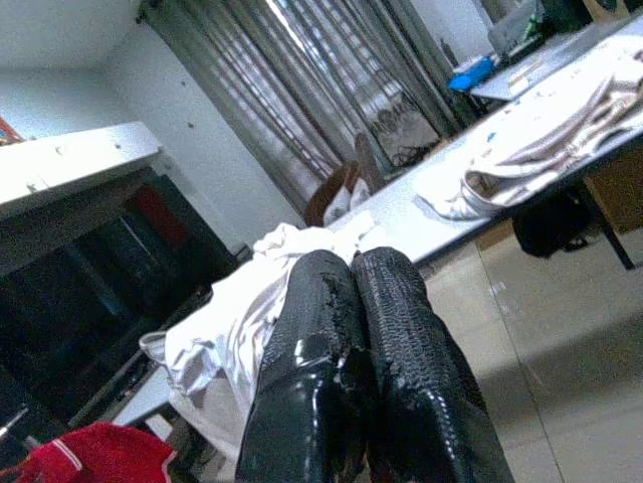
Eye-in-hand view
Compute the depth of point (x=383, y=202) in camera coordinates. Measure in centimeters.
116.1 cm.

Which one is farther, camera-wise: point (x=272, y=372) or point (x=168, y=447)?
Point (x=168, y=447).

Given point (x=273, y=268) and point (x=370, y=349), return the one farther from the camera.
Point (x=273, y=268).

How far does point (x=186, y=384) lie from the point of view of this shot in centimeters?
85.6 cm.

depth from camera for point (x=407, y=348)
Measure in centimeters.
6.4 cm.

